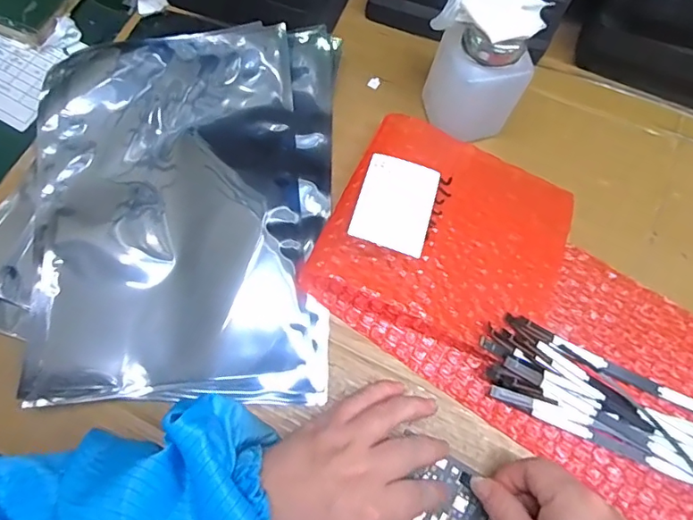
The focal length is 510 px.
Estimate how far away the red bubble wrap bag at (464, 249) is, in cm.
35.5
